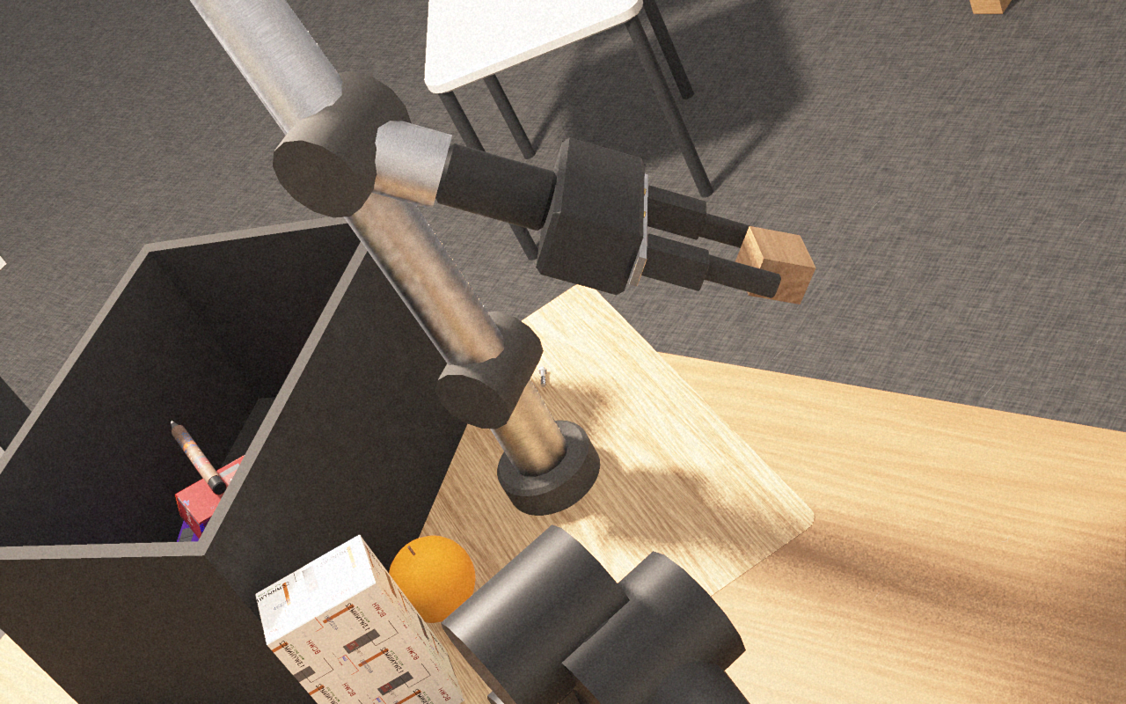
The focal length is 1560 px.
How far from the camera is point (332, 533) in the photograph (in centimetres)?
131.5

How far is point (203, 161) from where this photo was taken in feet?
13.609

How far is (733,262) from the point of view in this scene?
1.061m

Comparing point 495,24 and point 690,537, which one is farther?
point 495,24

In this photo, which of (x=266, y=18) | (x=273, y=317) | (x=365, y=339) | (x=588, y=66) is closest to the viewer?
(x=266, y=18)

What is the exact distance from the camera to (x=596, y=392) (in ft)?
4.842

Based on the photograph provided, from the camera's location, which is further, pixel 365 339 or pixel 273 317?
pixel 273 317

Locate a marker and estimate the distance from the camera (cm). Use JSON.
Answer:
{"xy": [198, 459], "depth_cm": 147.4}

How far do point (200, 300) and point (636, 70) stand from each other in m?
2.154

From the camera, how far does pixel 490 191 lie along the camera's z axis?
105.3 centimetres

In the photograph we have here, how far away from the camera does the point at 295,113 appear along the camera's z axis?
103.9 cm

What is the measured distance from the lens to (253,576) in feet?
4.009

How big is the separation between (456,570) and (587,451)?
0.530 ft

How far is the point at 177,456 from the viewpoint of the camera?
156.9 cm

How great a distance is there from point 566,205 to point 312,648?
40.7 centimetres

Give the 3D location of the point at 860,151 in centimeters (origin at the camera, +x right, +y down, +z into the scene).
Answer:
(58.0, -39.0, 303.0)

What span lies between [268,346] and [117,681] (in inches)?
15.27

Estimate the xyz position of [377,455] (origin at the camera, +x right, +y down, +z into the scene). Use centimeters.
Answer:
(-16.5, 9.2, 138.2)
